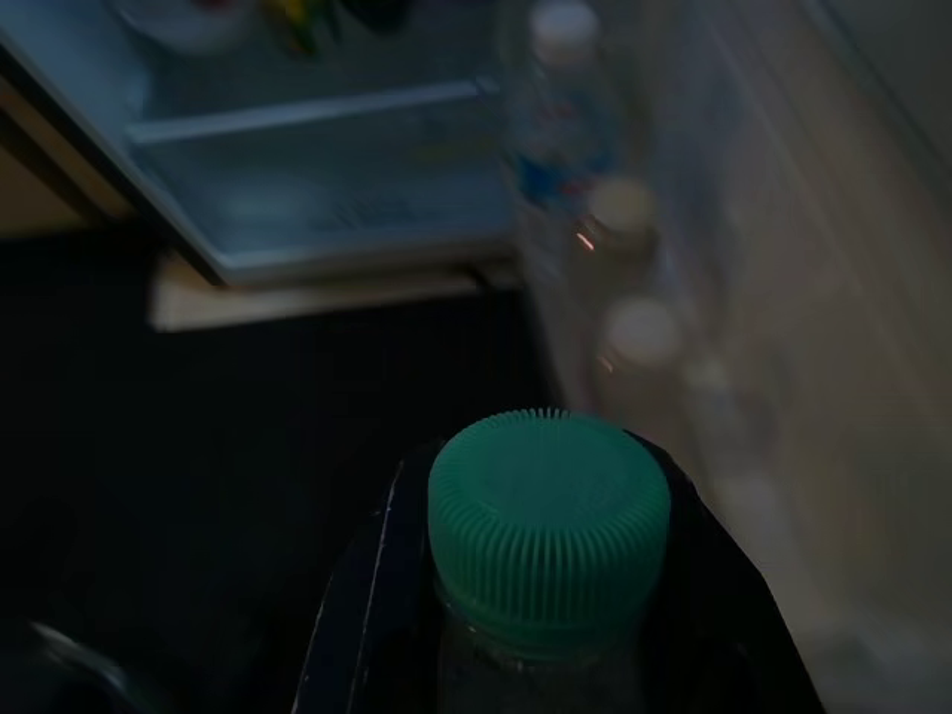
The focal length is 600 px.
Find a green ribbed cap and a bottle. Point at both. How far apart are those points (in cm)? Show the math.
Green ribbed cap: pixel (551, 505), depth ≈ 6.6 cm
Bottle: pixel (567, 119), depth ≈ 31.9 cm
Gap across the image ≈ 14.4 cm
Depth gap = 31.9 − 6.6 = 25.3 cm
Total distance = √(gap across the image² + depth gap²) = √(14.4² + 25.3²) = 29.1 cm
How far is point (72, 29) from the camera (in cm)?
54.2
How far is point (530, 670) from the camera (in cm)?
6.7
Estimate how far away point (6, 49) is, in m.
0.486
